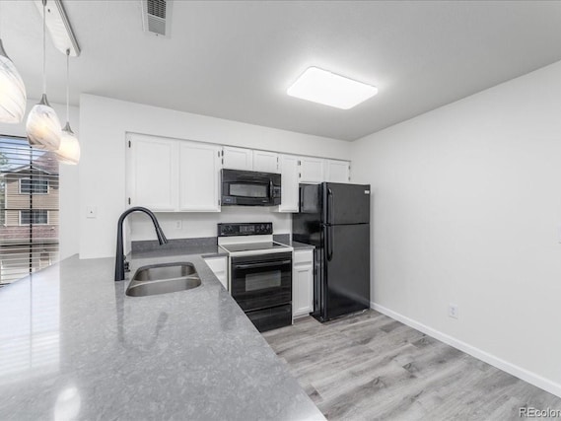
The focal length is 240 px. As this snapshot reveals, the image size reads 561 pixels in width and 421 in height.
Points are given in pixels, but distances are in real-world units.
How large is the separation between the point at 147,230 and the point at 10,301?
1528 millimetres

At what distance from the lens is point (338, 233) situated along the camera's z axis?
285 centimetres

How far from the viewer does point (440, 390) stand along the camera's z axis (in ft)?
5.90

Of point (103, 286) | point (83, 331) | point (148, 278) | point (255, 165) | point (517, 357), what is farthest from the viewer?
point (255, 165)

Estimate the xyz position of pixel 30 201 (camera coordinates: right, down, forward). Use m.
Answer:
(-2.42, -0.09, 2.14)

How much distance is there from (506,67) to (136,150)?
125 inches

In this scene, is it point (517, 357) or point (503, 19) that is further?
point (517, 357)

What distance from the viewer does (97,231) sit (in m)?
2.09

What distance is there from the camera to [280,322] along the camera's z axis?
2.60 metres

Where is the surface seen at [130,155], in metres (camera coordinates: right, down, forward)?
(-1.49, -0.55, 2.26)

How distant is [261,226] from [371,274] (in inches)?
63.8

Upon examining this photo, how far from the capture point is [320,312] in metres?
2.83

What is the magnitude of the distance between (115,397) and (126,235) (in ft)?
6.98

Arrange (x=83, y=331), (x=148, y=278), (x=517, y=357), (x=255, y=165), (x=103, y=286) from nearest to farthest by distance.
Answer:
(x=83, y=331) → (x=103, y=286) → (x=148, y=278) → (x=517, y=357) → (x=255, y=165)

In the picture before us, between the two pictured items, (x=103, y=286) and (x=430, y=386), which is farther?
(x=430, y=386)

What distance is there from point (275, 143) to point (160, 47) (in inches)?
66.7

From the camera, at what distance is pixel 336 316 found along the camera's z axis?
9.38ft

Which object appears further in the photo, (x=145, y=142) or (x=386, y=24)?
(x=145, y=142)

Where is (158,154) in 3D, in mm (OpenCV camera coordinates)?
(-1273, -581, 2375)

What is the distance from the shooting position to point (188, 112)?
2.51 m

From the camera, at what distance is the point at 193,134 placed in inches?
100.0

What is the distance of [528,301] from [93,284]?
304 centimetres

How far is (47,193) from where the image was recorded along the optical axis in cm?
222
